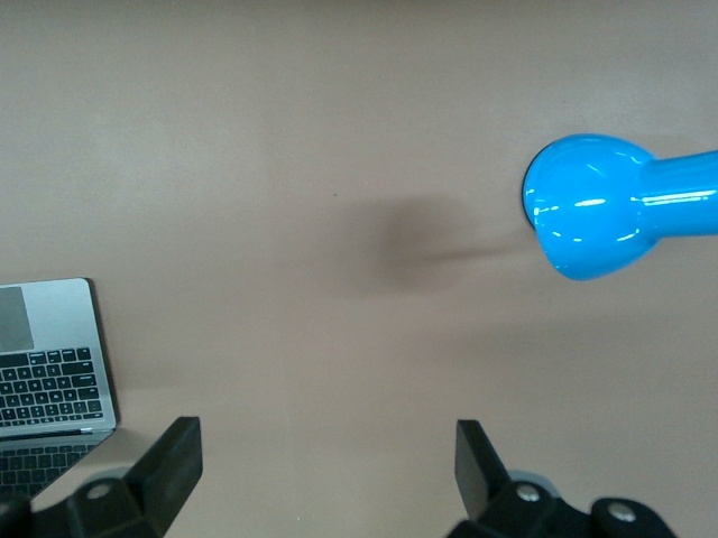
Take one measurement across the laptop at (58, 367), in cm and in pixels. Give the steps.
Real size ≈ 23.3 cm
Opposite edges: (58, 280), (58, 475)
Apparent size = 475 - 280 = 195 px
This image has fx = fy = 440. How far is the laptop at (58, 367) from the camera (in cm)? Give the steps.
Depth = focal length · real size / apparent size = 440 · 23.3 / 195 = 52.6 cm
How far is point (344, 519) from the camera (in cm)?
62.8
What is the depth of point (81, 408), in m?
0.580
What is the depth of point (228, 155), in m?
0.540
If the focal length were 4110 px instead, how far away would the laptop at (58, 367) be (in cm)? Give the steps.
Depth = focal length · real size / apparent size = 4110 · 23.3 / 195 = 491.1 cm
